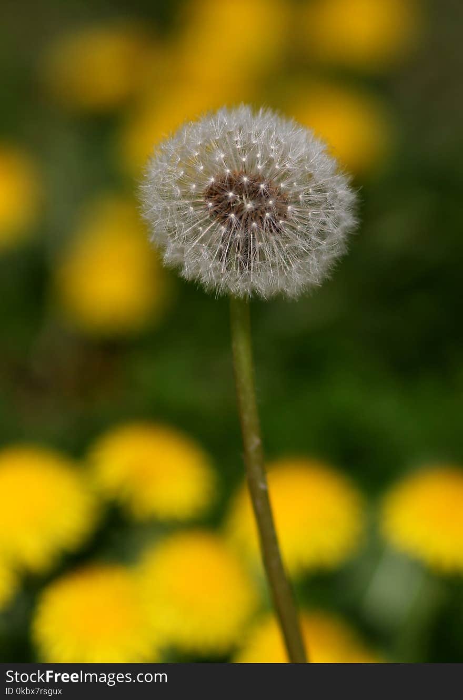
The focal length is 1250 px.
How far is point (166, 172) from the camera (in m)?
0.268
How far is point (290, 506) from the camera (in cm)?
39.1
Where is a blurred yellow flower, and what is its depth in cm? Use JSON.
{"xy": [316, 640], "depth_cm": 34.5}
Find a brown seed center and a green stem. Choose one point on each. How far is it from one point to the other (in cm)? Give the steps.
Brown seed center: pixel (246, 201), depth ≈ 25.7 cm
Green stem: pixel (261, 482), depth ≈ 24.0 cm
Difference in the image plane ≈ 5.6 cm
Depth difference = 25.7 - 24.0 = 1.7 cm
Total distance = √(difference in the image plane² + depth difference²) = √(5.6² + 1.7²) = 5.9 cm
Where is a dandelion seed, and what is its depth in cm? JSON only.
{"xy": [248, 204], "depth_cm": 25.7}
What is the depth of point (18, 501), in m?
0.373
